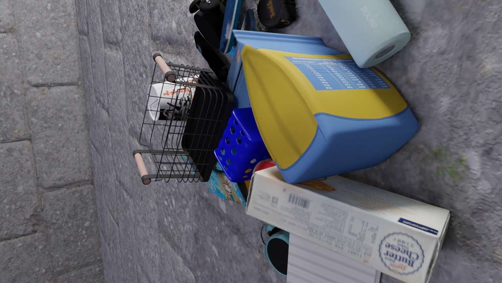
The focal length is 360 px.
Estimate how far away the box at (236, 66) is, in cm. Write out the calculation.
Opposite edges: (252, 9), (233, 108)
Physical span ~ 18.7 cm
Span in the image = sqrt((252 - 233)**2 + (108 - 9)**2) = 101 px
Distance = focal length * physical span / span in the image = 360 * 18.7 / 101 = 66.7 cm
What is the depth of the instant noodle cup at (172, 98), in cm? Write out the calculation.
Opposite edges: (147, 98), (193, 98)
Physical span ~ 11.0 cm
Span in the image = 193 - 147 = 46 px
Distance = focal length * physical span / span in the image = 360 * 11.0 / 46 = 86.1 cm
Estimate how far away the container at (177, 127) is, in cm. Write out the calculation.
Opposite edges: (192, 66), (168, 181)
Physical span ~ 24.3 cm
Span in the image = sqrt((192 - 168)**2 + (181 - 66)**2) = 117 px
Distance = focal length * physical span / span in the image = 360 * 24.3 / 117 = 74.8 cm
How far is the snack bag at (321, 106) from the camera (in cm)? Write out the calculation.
Opposite edges: (236, 104), (407, 104)
Physical span ~ 21.4 cm
Span in the image = 407 - 236 = 171 px
Distance = focal length * physical span / span in the image = 360 * 21.4 / 171 = 45.1 cm
